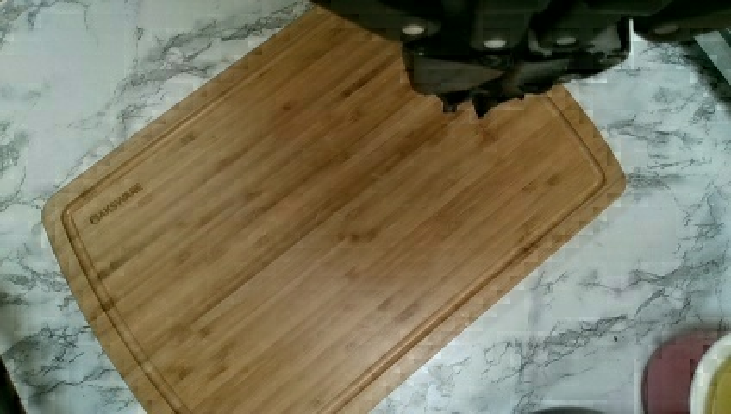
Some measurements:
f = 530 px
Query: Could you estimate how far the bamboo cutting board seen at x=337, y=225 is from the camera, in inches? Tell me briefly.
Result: The bamboo cutting board seen at x=337, y=225 sits 17.0 inches from the camera.
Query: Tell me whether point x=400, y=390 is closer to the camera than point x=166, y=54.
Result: Yes.
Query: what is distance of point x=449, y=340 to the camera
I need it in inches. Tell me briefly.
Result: Looking through the camera, point x=449, y=340 is about 16.3 inches away.
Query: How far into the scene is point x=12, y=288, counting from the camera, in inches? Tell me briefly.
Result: Relative to the camera, point x=12, y=288 sits at a depth of 16.9 inches.
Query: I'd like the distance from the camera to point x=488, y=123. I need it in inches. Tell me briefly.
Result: In camera coordinates, point x=488, y=123 has a depth of 17.6 inches.
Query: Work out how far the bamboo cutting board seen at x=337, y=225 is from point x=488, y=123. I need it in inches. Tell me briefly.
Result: The distance separating the bamboo cutting board seen at x=337, y=225 and point x=488, y=123 is roughly 6.0 inches.
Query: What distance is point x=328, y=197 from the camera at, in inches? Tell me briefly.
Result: Point x=328, y=197 appears at a camera distance of 17.2 inches.
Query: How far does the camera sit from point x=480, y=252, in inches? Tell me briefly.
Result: From the viewpoint of this photo, point x=480, y=252 is 16.7 inches away.
